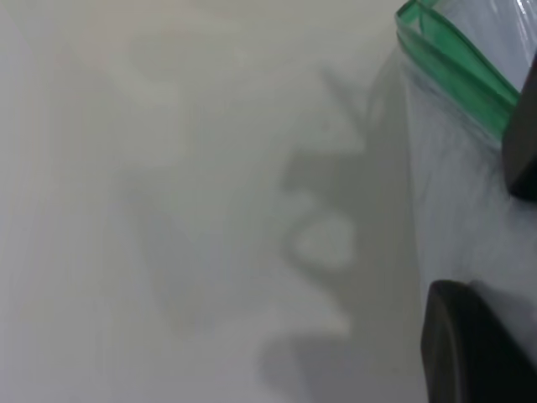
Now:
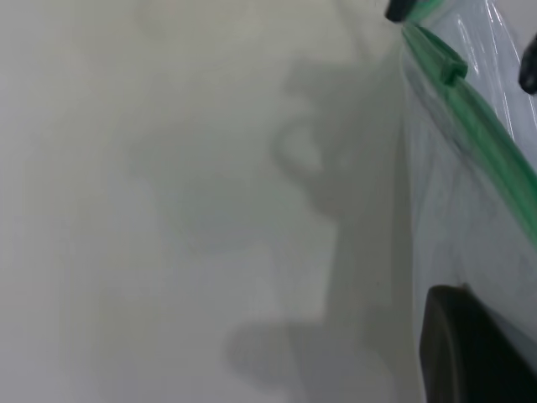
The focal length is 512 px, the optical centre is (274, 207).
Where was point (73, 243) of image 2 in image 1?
[59, 364]
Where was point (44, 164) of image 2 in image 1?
[21, 278]
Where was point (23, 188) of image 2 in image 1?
[2, 308]
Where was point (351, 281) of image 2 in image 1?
[367, 369]
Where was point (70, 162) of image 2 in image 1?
[48, 272]
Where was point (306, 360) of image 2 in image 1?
out of view
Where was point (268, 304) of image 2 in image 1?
out of view
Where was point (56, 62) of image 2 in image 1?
[24, 166]
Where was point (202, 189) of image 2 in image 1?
[192, 283]
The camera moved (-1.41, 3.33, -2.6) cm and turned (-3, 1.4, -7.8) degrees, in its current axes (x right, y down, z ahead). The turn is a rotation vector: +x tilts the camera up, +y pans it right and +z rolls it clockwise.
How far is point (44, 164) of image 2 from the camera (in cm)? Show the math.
In image 1: (21, 278)
Lens distortion: small
Without the rotation = (21, 278) rotated by (3, -1.4, 7.8) degrees = (1, 216)
Parallax in y = 216 - 164 = 52 px
Pixels from centre = 216 - 207 = 9 px
Depth = (focal length * move down - pixels from centre * move ahead) / parallax = (512 * 3.33 - 9 * (-2.6)) / 52 = (1704.96 - (-23.4)) / 52 = 1728.36 / 52 = 33.2 cm
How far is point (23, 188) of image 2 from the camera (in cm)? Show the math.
In image 1: (2, 308)
Lens distortion: small
Without the rotation = (2, 308) rotated by (3, -1.4, 7.8) degrees = (-22, 243)
Parallax in y = 243 - 188 = 55 px
Pixels from centre = 243 - 207 = 36 px
Depth = (focal length * move down - pixels from centre * move ahead) / parallax = (512 * 3.33 - 36 * (-2.6)) / 55 = (1704.96 - (-93.6)) / 55 = 1798.56 / 55 = 32.7 cm
